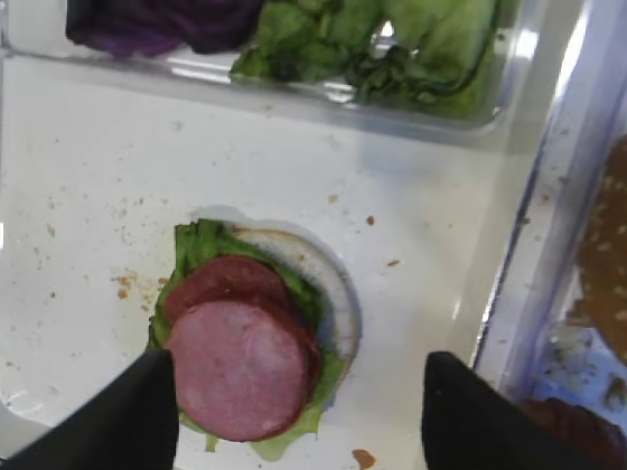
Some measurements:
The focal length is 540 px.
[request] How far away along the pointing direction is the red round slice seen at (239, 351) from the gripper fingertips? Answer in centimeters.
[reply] 9.2 cm
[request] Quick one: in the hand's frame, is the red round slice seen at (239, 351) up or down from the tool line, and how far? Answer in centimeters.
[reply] down 4.9 cm
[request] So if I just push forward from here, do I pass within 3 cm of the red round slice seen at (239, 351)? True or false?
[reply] false
